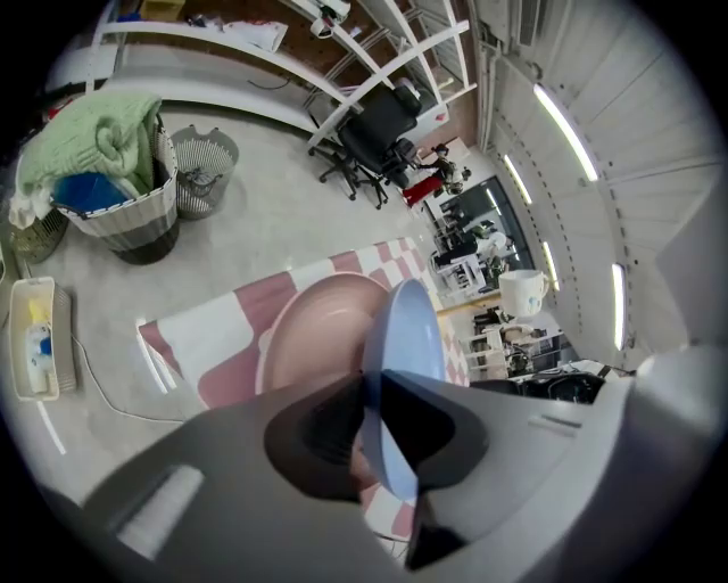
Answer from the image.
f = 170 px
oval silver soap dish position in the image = Not found
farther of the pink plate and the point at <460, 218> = The point at <460, 218>
